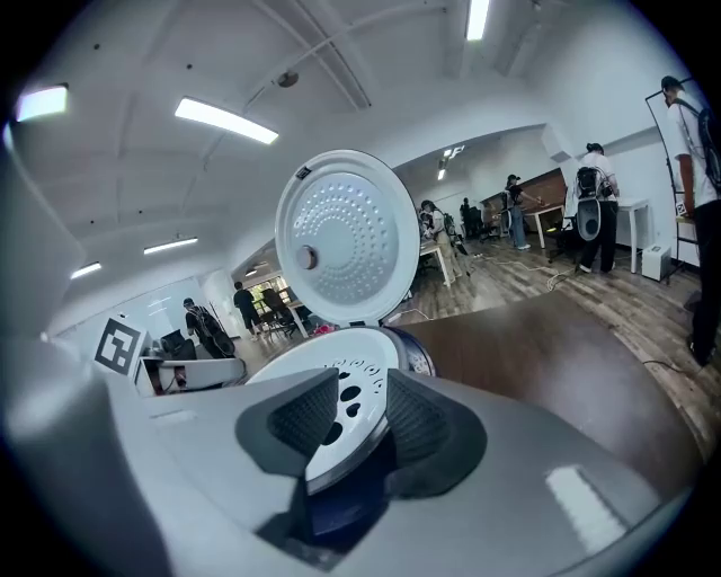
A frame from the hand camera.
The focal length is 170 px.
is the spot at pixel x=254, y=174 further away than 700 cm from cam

nope

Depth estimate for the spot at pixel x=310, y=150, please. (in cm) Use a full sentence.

From the viewpoint of this photo, the spot at pixel x=310, y=150 is 276 cm away.

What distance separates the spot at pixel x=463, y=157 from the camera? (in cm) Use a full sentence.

The range from the camera to the spot at pixel x=463, y=157 is 383 cm.

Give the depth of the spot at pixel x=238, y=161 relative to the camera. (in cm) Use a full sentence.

The spot at pixel x=238, y=161 has a depth from the camera of 235 cm.

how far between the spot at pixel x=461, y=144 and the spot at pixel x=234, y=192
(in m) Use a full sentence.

The real-world distance between the spot at pixel x=461, y=144 and the spot at pixel x=234, y=192 is approximately 4.71 m.

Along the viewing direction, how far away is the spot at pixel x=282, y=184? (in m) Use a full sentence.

The distance from the camera to the spot at pixel x=282, y=184 is 3.20 m.

